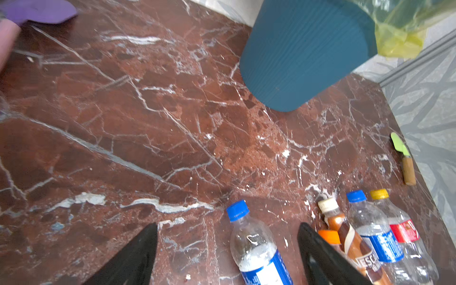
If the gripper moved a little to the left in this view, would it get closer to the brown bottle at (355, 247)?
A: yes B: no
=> B
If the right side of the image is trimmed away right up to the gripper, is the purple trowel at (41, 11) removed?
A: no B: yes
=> A
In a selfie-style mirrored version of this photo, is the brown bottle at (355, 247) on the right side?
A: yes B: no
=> B
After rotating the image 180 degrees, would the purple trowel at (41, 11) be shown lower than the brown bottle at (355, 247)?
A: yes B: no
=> A
